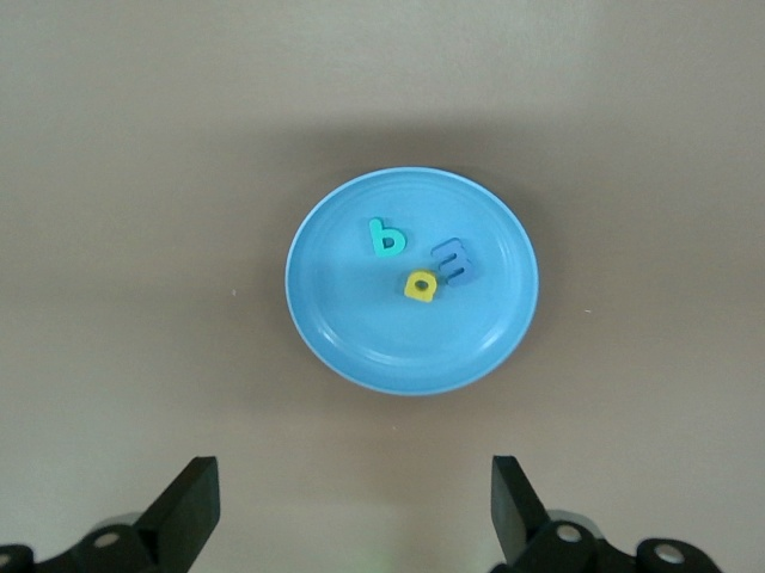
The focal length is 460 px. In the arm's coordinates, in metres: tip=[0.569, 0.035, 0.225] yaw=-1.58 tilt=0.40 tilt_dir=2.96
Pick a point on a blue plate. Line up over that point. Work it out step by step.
Blue plate: pixel (395, 343)
Spot straight below the gripper: (392, 239)
Error right in the picture: about 0.001 m
Error up in the picture: about -0.097 m
Picture right, in the arm's axes = (cos(yaw), sin(yaw)) = (cos(-1.58), sin(-1.58)) = (-0.009, -1.000)
Picture up, in the arm's axes = (-sin(yaw), cos(yaw)) = (1.000, -0.009)
Move = error right * picture right + error up * picture up = 0.001 * (-0.009, -1.000) + (-0.097) * (1.000, -0.009) = (-0.097, 0.000) m
New position = tip + move = (0.569, 0.035) + (-0.097, 0.000) = (0.472, 0.035) m
Length of the move = sqrt((-0.097)^2 + 0.000^2) = 0.097 m
Already lined up (within 0.02 m)? 0.097 >= 0.02, so no
